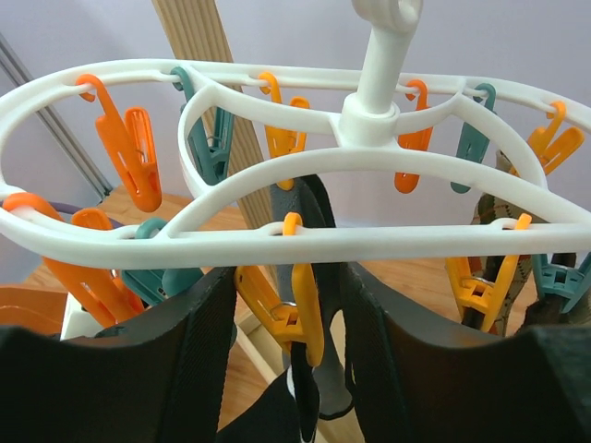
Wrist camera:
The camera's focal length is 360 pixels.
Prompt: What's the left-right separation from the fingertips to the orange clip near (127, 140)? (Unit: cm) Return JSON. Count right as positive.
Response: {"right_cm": -8.6}

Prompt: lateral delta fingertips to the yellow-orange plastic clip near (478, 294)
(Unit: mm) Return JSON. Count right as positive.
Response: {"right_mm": 92}

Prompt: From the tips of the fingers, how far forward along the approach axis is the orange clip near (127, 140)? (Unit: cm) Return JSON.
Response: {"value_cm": 7.3}

